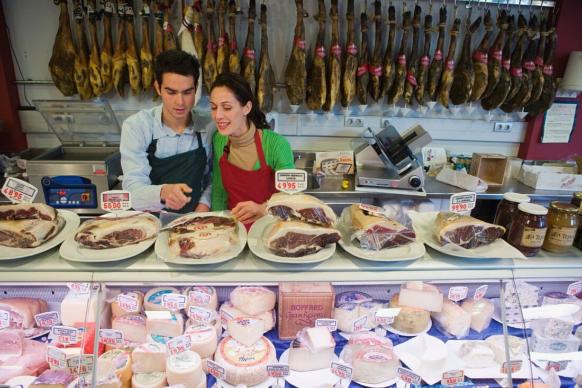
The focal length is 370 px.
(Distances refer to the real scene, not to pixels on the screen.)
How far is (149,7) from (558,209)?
4064mm

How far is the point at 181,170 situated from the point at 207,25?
2095mm

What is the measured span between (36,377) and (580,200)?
2.50m

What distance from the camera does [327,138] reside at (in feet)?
15.2

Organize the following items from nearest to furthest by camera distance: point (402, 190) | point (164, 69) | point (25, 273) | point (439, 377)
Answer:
point (25, 273) < point (439, 377) < point (164, 69) < point (402, 190)

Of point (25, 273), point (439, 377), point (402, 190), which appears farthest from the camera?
point (402, 190)

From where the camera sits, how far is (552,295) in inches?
73.4

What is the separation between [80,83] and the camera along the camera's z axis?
12.9 feet

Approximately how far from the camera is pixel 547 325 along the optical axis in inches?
72.0

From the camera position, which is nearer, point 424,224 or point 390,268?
point 390,268

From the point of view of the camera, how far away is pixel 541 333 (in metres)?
1.83

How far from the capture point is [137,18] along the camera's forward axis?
13.5 ft

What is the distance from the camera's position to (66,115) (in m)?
3.68

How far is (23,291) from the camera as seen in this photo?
1725mm

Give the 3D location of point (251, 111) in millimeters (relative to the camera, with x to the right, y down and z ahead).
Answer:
(-274, -573, 2590)

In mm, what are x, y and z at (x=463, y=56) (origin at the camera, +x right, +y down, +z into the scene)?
(1942, -1546, 4191)

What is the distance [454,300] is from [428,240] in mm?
455

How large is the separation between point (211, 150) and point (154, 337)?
4.79 ft

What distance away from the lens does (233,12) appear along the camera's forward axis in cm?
387

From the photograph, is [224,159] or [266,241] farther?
[224,159]

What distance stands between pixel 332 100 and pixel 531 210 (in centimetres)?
289

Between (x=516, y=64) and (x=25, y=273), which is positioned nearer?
(x=25, y=273)

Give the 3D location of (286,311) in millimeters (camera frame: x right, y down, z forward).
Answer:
(-21, 553, 1757)
